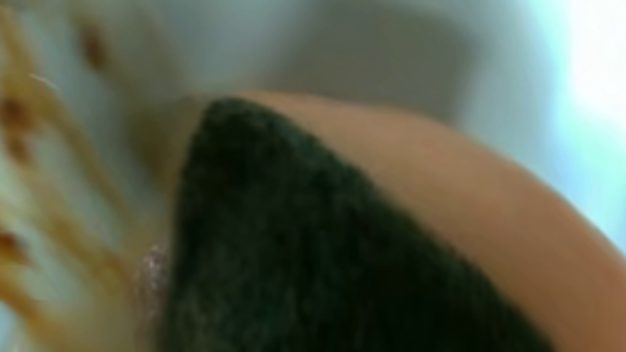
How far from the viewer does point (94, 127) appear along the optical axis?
0.282 ft

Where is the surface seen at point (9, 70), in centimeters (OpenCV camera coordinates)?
(-3.5, -1.2, 7.8)

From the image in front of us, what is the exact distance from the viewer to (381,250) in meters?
0.074

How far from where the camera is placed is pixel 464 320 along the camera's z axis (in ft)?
0.249

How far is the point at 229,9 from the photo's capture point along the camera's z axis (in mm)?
94

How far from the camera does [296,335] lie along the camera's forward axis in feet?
0.242

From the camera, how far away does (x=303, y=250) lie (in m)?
0.075

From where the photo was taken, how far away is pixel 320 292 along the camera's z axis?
0.074 metres

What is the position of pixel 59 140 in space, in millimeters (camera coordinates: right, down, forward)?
(-31, -4, 83)

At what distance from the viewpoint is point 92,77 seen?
0.084 m

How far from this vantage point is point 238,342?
2.94 inches
